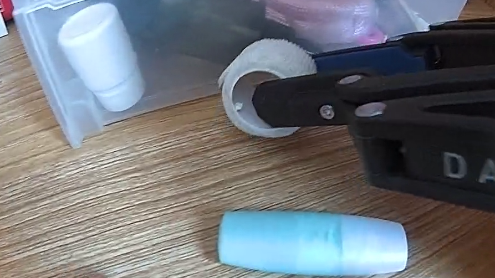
Would the claim 'the white bottle @ 102,56 sits to the left of the light blue tube from the camera's view' be a mistake?
a) no b) yes
Answer: a)
In the camera's view, should the gripper head left or right to get from the light blue tube to the white bottle @ 102,56?
a) left b) right
Answer: a)
When handing tools across in bottom-to-top image order, which of the light blue tube or the white bottle @ 102,56 passes over last?
a) the light blue tube b) the white bottle
Answer: b)
